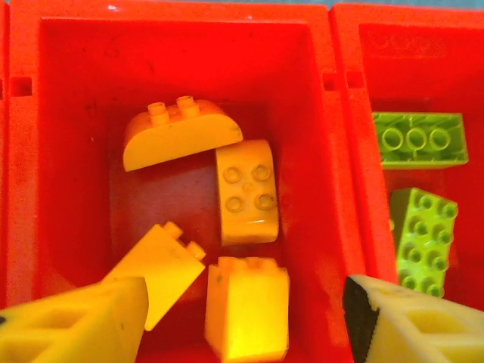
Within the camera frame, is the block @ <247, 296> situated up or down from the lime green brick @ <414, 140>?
Down.
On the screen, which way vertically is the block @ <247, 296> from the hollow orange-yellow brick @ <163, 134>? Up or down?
Down.
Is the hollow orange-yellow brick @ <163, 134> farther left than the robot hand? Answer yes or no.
Yes.
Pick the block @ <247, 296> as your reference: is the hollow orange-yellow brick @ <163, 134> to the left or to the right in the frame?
Left.
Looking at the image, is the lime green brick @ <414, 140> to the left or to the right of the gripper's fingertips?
Right.
